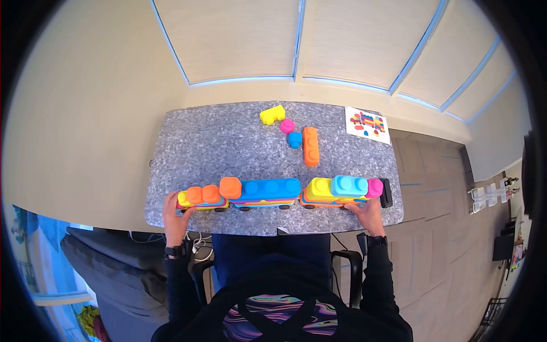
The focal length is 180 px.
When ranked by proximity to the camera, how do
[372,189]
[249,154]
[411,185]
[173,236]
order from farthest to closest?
1. [411,185]
2. [249,154]
3. [173,236]
4. [372,189]

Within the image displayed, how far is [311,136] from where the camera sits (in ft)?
1.888

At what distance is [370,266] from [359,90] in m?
1.340

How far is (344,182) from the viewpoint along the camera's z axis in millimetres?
359

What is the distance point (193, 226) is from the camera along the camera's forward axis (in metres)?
0.527

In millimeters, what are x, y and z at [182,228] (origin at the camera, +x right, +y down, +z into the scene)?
(-253, 152, 449)

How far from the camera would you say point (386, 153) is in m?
0.600

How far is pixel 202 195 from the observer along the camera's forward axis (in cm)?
43.2

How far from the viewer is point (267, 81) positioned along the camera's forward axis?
113.9 centimetres

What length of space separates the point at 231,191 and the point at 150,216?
41.2 cm

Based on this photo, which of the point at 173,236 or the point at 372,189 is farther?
the point at 173,236

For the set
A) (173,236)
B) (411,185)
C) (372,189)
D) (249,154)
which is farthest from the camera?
(411,185)

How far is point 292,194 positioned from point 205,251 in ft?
3.440

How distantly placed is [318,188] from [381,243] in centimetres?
26.8

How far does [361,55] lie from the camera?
919 mm

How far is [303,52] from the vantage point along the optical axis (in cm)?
93.9

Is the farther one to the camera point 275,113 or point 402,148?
point 402,148

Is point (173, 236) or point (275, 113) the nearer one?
point (173, 236)

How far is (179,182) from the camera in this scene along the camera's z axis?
572 millimetres

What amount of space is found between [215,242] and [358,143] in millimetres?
670

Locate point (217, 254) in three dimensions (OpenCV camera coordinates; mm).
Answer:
(-196, 295, 592)

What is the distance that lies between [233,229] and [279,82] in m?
1.079

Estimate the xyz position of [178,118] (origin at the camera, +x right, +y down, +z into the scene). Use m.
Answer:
(-0.389, -0.245, 0.649)
